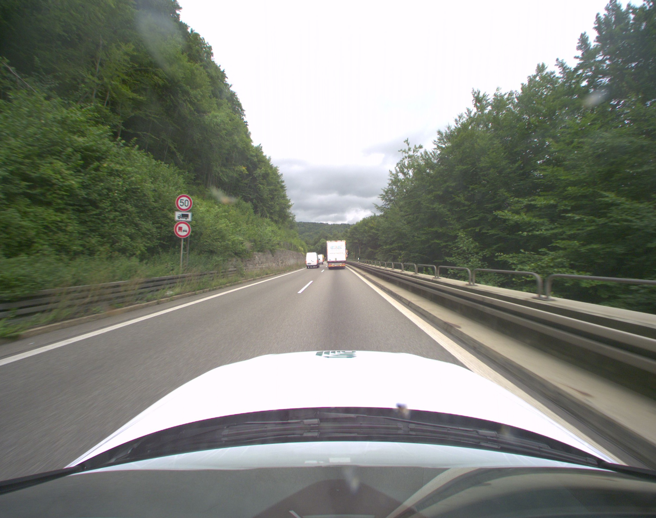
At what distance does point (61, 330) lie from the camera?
5429 mm

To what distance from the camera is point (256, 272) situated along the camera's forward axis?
2004 centimetres

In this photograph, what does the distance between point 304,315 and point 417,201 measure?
63.0 feet

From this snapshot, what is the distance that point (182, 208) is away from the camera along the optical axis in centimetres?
1108

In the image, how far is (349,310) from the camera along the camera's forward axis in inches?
280

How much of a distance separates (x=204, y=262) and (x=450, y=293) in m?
12.7

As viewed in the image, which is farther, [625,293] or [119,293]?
[625,293]

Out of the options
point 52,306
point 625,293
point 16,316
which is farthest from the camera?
point 625,293

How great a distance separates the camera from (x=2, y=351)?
4213 mm

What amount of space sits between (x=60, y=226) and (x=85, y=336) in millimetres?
4775

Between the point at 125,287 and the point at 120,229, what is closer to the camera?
the point at 125,287

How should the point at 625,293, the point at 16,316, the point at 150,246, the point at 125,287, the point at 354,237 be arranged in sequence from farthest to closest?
the point at 354,237 → the point at 150,246 → the point at 625,293 → the point at 125,287 → the point at 16,316

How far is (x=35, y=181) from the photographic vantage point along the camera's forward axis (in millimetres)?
7064

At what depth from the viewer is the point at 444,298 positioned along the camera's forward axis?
6802 mm

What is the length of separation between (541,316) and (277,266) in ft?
94.5

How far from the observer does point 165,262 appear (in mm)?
10930

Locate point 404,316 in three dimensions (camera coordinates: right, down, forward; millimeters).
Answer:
(1829, 1495, 6277)

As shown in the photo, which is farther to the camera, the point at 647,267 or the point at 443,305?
the point at 647,267

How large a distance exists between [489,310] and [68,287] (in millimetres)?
9413

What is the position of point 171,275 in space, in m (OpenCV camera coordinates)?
(-6.85, 0.75, 10.42)

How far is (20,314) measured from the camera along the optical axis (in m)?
5.09

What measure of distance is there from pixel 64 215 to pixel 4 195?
1446 mm

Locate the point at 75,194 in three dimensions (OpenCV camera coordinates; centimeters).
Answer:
(-822, -198, 785)
